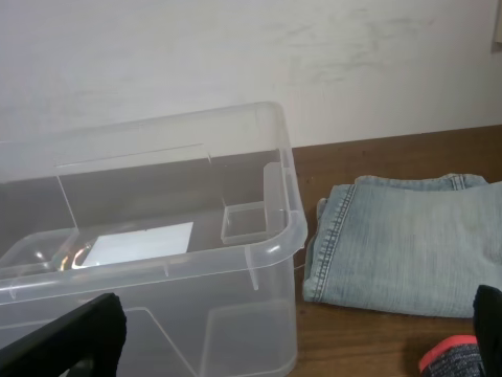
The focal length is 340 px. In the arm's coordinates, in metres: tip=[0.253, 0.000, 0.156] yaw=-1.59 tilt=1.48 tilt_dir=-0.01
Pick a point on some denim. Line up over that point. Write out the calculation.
Denim: pixel (409, 245)
Where the gripper would land: below the picture
Error right in the picture ≈ 0.098 m
Error up in the picture ≈ 0.177 m
Picture right, in the arm's axes = (cos(yaw), sin(yaw)) = (cos(-1.59), sin(-1.59)) = (-0.019, -1.000)
Picture up, in the arm's axes = (-sin(yaw), cos(yaw)) = (1.000, -0.019)
Move = error right * picture right + error up * picture up = 0.098 * (-0.019, -1.000) + 0.177 * (1.000, -0.019) = (0.175, -0.101) m
Goal = tip + move = (0.253, 0.000) + (0.175, -0.101) = (0.428, -0.101) m
Length of the move = sqrt(0.175^2 + (-0.101)^2) = 0.202 m
Already lined up (within 0.02 m)? 0.202 >= 0.02, so no
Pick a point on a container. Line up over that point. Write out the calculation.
Container: pixel (142, 209)
Where the gripper would land: below the picture
Error right in the picture ≈ -0.217 m
Error up in the picture ≈ 0.325 m
Picture right, in the arm's axes = (cos(yaw), sin(yaw)) = (cos(-1.59), sin(-1.59)) = (-0.019, -1.000)
Picture up, in the arm's axes = (-sin(yaw), cos(yaw)) = (1.000, -0.019)
Move = error right * picture right + error up * picture up = -0.217 * (-0.019, -1.000) + 0.325 * (1.000, -0.019) = (0.329, 0.211) m
Goal = tip + move = (0.253, 0.000) + (0.329, 0.211) = (0.582, 0.211) m
Length of the move = sqrt(0.329^2 + 0.211^2) = 0.391 m
Already lined up (within 0.02 m)? 0.391 >= 0.02, so no
